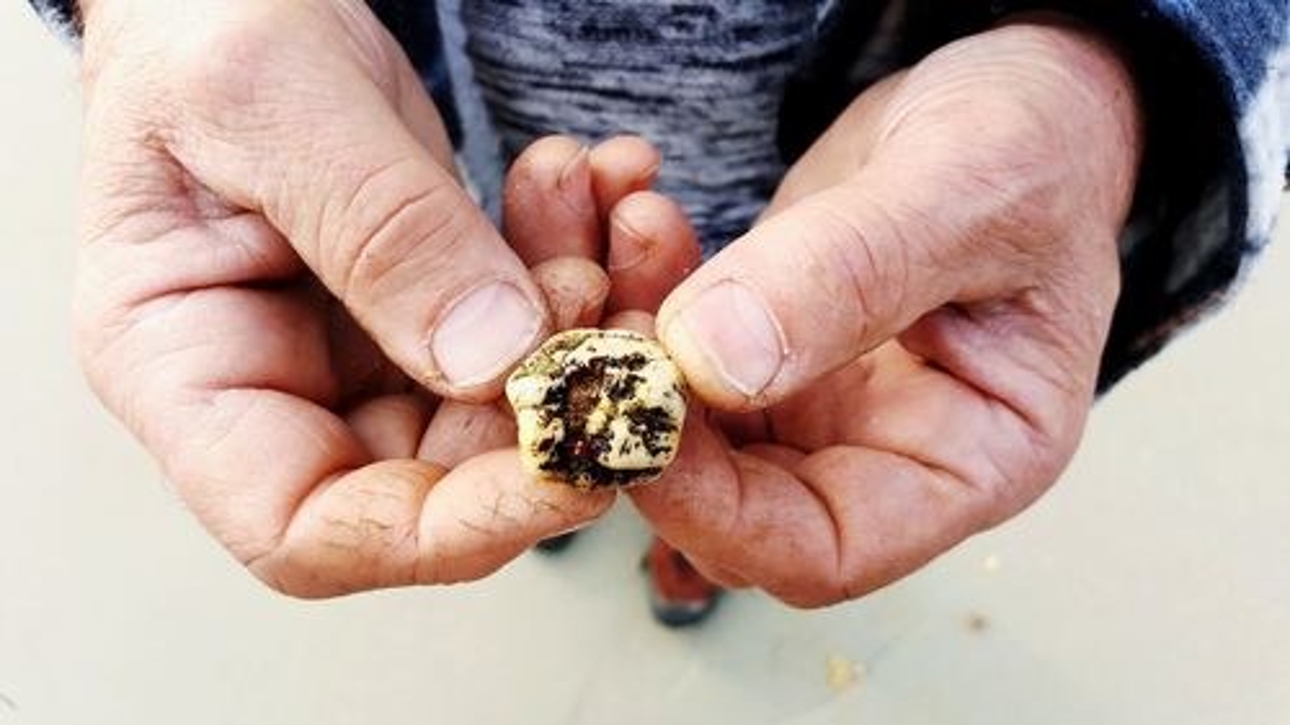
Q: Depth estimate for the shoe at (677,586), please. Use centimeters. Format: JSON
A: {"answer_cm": 249.8}
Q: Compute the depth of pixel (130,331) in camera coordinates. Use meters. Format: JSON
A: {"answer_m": 1.680}
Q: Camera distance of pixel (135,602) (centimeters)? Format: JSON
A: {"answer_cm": 250.4}
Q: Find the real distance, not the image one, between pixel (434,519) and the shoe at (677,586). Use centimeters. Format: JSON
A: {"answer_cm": 102.5}
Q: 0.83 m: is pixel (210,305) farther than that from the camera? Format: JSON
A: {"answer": true}
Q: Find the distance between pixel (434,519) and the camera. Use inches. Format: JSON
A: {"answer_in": 59.4}
